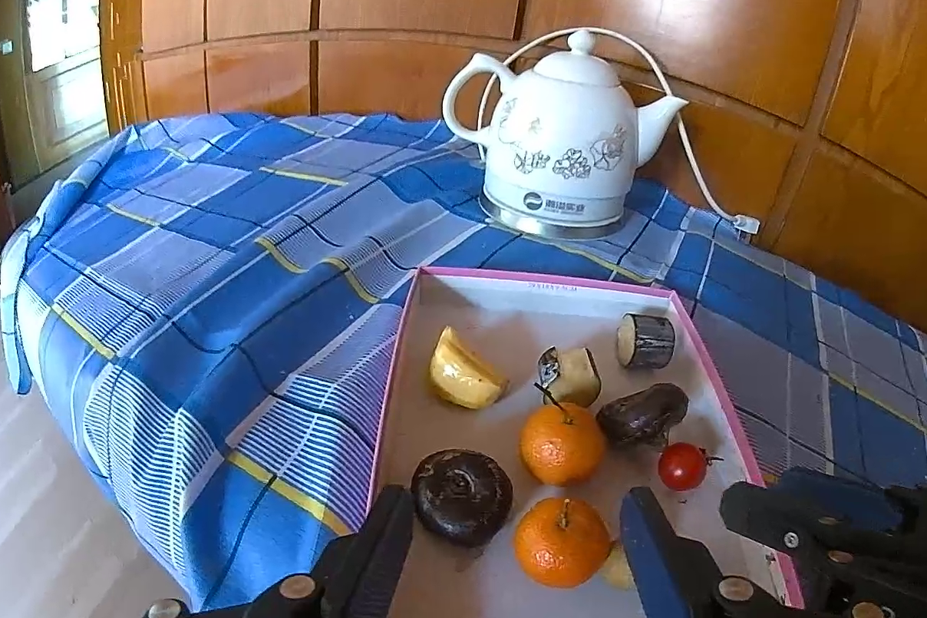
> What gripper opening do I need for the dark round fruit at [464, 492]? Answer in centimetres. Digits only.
4.5
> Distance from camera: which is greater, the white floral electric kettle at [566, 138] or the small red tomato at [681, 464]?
white floral electric kettle
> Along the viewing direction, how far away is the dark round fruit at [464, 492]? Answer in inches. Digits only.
7.8
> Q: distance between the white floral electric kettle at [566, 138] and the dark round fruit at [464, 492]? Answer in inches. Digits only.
12.5
